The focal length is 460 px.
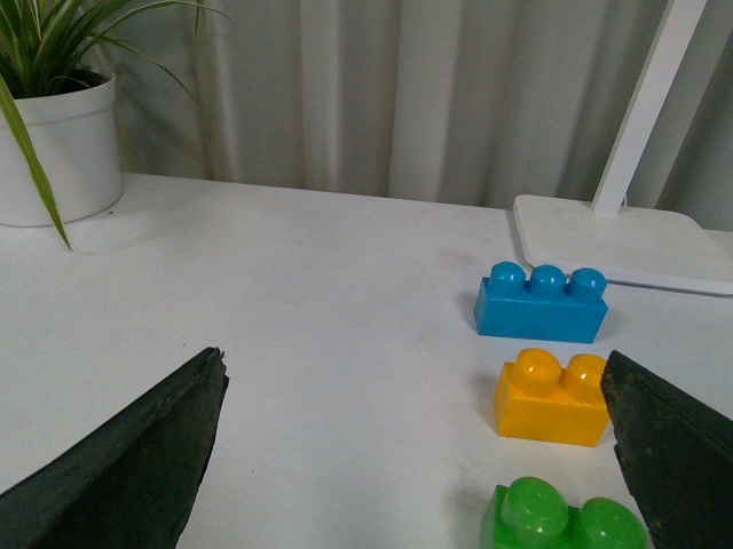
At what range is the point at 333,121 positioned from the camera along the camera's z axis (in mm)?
595

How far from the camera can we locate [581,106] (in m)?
0.557

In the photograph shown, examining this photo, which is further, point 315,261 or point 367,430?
point 315,261

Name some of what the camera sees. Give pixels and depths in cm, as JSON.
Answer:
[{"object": "yellow block", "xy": [551, 396], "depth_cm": 27.3}, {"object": "potted plant", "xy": [57, 137], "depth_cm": 42.9}]

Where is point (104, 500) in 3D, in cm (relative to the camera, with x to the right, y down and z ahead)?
(-3.6, 3.0, 6.2)

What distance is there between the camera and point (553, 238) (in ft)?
1.603

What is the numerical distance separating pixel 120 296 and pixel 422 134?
407mm

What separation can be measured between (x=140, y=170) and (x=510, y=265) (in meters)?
0.574

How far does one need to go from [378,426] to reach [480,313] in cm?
13.4

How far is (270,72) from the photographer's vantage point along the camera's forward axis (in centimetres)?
59.4

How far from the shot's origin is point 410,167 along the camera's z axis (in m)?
0.628

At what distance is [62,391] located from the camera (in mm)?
308

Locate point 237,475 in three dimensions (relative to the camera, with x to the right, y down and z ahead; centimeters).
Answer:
(-7.4, 11.2, 26.3)

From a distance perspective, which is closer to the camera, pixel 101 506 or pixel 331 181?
pixel 101 506

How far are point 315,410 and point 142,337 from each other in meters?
0.155

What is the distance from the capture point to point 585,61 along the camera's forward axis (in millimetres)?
524

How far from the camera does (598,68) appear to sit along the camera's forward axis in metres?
0.541

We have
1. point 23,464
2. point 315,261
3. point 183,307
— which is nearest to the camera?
point 23,464
